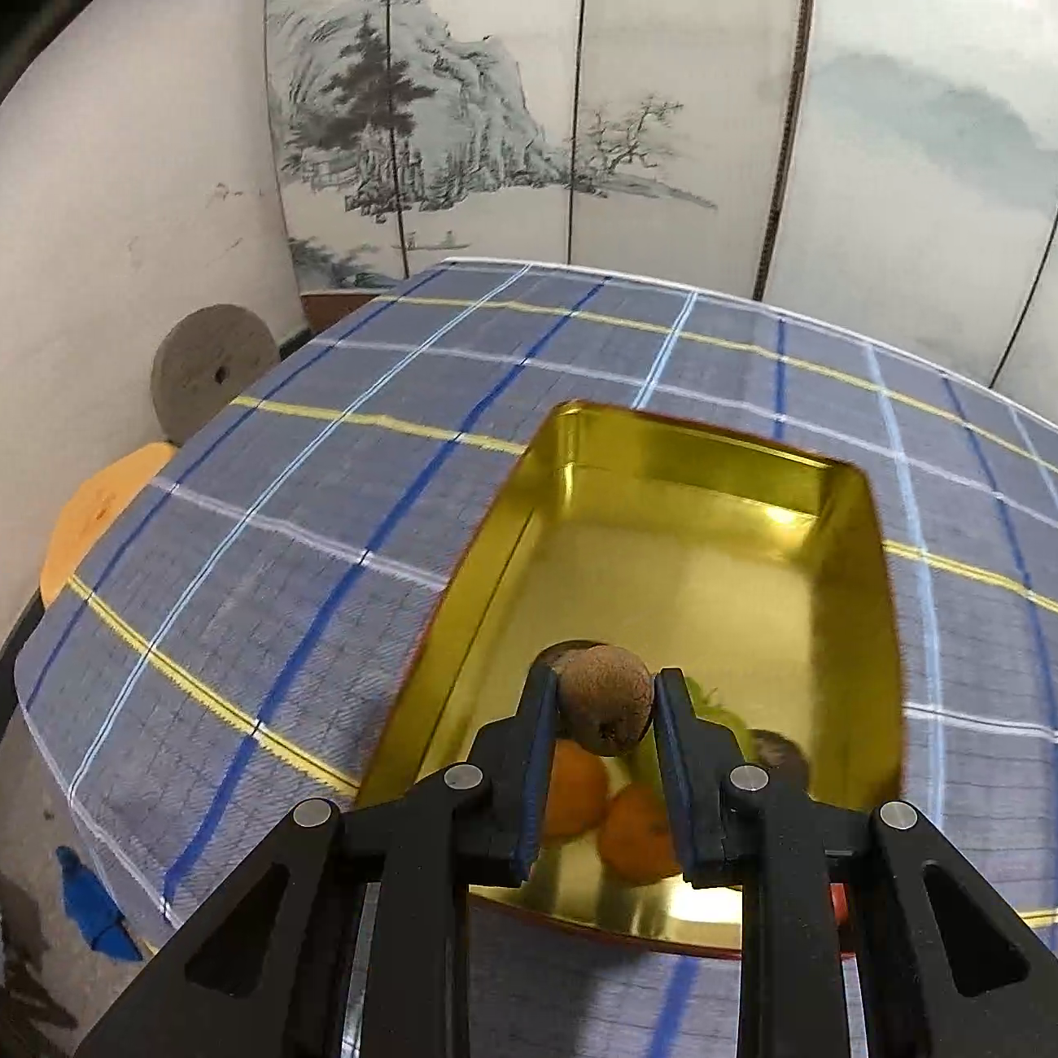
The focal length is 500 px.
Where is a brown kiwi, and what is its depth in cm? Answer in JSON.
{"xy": [605, 698], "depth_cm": 10.9}
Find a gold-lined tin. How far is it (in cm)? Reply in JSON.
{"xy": [772, 465], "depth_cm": 26.1}
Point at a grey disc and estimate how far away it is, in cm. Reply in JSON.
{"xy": [211, 375], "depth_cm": 107.5}
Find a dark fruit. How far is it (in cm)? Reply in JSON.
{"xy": [780, 751], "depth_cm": 16.9}
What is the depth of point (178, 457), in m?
0.299
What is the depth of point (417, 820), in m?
0.064
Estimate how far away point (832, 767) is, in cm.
18.7
